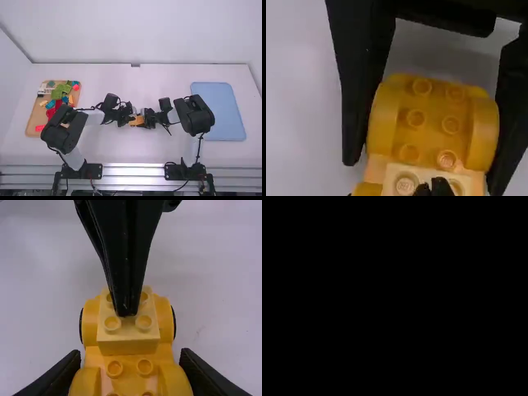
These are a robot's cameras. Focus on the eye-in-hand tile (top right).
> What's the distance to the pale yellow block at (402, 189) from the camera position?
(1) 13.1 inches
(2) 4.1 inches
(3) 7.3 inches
2
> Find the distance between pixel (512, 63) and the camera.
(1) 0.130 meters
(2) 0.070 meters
1
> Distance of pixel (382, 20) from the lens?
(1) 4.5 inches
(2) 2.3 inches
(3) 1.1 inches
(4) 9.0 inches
1
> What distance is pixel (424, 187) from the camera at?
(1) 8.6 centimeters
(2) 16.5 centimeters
1
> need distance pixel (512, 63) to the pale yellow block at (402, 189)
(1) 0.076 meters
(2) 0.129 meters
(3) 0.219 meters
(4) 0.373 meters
1
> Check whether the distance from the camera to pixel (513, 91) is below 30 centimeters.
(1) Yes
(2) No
1
